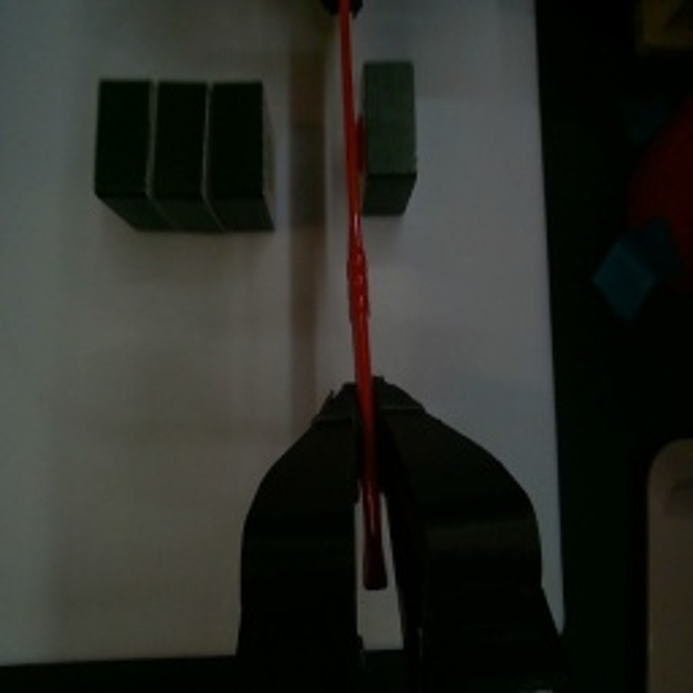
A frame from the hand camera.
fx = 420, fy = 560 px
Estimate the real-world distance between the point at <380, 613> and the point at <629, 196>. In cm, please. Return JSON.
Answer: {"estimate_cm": 19.2}
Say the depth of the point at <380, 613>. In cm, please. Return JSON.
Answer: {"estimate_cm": 18.8}
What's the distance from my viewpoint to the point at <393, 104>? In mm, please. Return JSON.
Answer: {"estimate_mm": 172}
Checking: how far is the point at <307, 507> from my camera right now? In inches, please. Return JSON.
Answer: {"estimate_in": 3.0}
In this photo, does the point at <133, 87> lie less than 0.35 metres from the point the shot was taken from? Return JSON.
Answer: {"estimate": true}
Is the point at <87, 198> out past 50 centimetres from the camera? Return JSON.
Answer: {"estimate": false}
